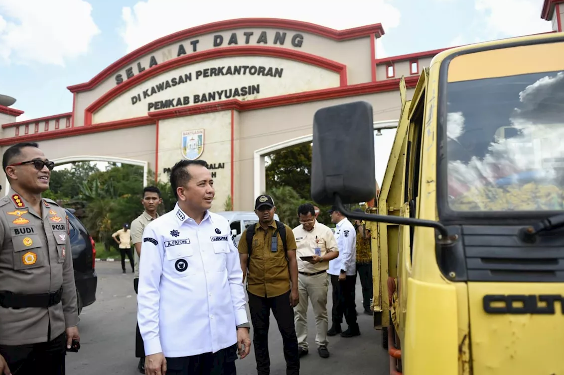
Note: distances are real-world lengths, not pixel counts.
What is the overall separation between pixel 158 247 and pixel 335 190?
1197 mm

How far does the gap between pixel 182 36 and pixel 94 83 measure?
15.8ft

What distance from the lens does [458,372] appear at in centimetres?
149

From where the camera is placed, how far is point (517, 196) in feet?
5.67

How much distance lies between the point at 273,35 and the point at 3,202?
1564cm

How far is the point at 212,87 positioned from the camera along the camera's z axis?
1778 centimetres

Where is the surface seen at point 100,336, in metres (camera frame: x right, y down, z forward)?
(-2.62, 2.15, 6.29)

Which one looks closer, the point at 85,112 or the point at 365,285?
the point at 365,285

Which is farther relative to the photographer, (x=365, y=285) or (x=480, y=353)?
(x=365, y=285)

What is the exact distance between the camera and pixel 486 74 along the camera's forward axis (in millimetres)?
2021

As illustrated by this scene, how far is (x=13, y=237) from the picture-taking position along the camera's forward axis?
2.54m

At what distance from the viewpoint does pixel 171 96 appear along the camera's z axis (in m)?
18.6

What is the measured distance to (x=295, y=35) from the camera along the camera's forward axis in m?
16.4

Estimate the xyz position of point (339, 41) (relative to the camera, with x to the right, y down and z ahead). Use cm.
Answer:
(209, -531, 1552)

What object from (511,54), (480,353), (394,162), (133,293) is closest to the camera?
(480,353)

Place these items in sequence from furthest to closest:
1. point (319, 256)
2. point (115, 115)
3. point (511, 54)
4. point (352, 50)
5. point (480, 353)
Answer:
1. point (115, 115)
2. point (352, 50)
3. point (319, 256)
4. point (511, 54)
5. point (480, 353)

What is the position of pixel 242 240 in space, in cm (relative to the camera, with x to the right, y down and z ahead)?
(-42, 57, 467)

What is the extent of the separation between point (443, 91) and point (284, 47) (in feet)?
50.5

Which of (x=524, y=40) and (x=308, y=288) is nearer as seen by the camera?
(x=524, y=40)

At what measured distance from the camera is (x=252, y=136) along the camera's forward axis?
1655 cm

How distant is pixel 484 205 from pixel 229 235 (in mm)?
1588

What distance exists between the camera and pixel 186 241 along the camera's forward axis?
253cm

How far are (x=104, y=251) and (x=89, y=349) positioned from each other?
16232 millimetres
